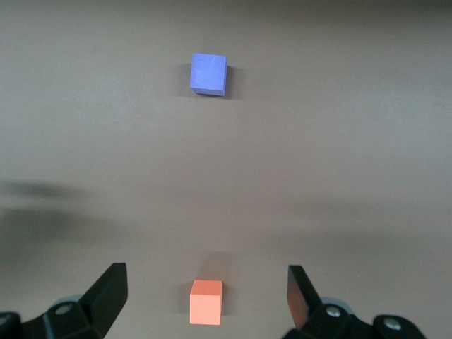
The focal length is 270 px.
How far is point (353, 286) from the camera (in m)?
0.584
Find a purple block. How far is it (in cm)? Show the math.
Pixel: (207, 73)
Edge pixels: (191, 73), (226, 76)
Apparent size = sqrt((226 - 191)**2 + (76 - 73)**2) = 35 px
Real size ~ 6.2 cm
Distance from the camera = focal length * real size / apparent size = 270 * 6.2 / 35 = 47.8 cm
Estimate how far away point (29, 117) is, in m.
0.555
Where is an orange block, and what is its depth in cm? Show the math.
Pixel: (206, 302)
Edge pixels: (189, 302), (222, 302)
Apparent size = 222 - 189 = 33 px
Real size ~ 6.4 cm
Distance from the camera = focal length * real size / apparent size = 270 * 6.4 / 33 = 52.4 cm
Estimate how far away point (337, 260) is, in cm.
57.8
